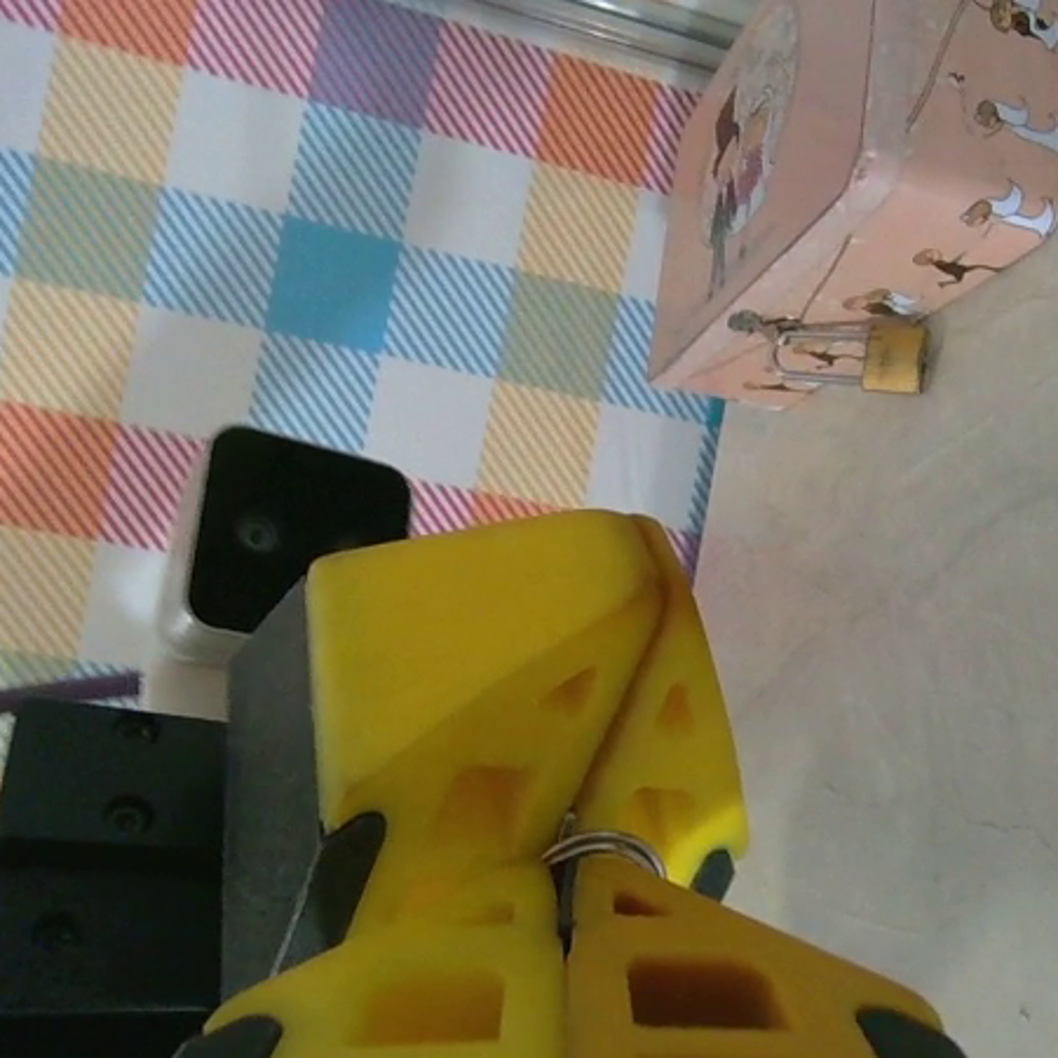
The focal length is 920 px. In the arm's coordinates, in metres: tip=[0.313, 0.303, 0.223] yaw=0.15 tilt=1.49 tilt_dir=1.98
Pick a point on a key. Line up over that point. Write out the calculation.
Key: pixel (566, 885)
Where the gripper would land: (564, 913)
Gap right in the picture ~ 0.012 m
Gap up in the picture ~ -0.003 m
Picture right, in the arm's axes = (cos(yaw), sin(yaw)) = (cos(0.15), sin(0.15)) = (0.989, 0.149)
Picture up, in the arm's axes = (-sin(yaw), cos(yaw)) = (-0.149, 0.989)
Move = gap right * picture right + gap up * picture up = 0.012 * (0.989, 0.149) + (-0.003) * (-0.149, 0.989) = (0.012, -0.001) m
New position = tip + move = (0.313, 0.303) + (0.012, -0.001) = (0.325, 0.302) m
Length of the move = sqrt(0.012**2 + (-0.001)**2) = 0.012 m
Already lined up (within 0.02 m)? 0.012 < 0.02, so yes
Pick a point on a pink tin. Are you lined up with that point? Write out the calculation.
Pink tin: pixel (866, 165)
Where the gripper would land: (564, 913)
Gap right in the picture ~ 0.008 m
Gap up in the picture ~ 0.300 m
Picture right, in the arm's axes = (cos(yaw), sin(yaw)) = (cos(0.15), sin(0.15)) = (0.989, 0.149)
Picture up, in the arm's axes = (-sin(yaw), cos(yaw)) = (-0.149, 0.989)
Move = gap right * picture right + gap up * picture up = 0.008 * (0.989, 0.149) + 0.300 * (-0.149, 0.989) = (-0.037, 0.298) m
New position = tip + move = (0.313, 0.303) + (-0.037, 0.298) = (0.276, 0.601) m
Length of the move = sqrt((-0.037)**2 + 0.298**2) = 0.300 m
Lined up (within 0.02 m)? 0.300 >= 0.02, so no
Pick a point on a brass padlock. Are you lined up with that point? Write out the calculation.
Brass padlock: pixel (890, 357)
Where the gripper would land: (564, 913)
Gap right in the picture ~ -0.072 m, after correcting for the viewing angle (in raw pixels, the point is right of the landing spot)
Gap up in the picture ~ 0.331 m
Picture right, in the arm's axes = (cos(yaw), sin(yaw)) = (cos(0.15), sin(0.15)) = (0.989, 0.149)
Picture up, in the arm's axes = (-sin(yaw), cos(yaw)) = (-0.149, 0.989)
Move = gap right * picture right + gap up * picture up = -0.072 * (0.989, 0.149) + 0.331 * (-0.149, 0.989) = (-0.121, 0.317) m
New position = tip + move = (0.313, 0.303) + (-0.121, 0.317) = (0.192, 0.620) m
Length of the move = sqrt((-0.121)**2 + 0.317**2) = 0.339 m
Lined up (within 0.02 m)? 0.339 >= 0.02, so no
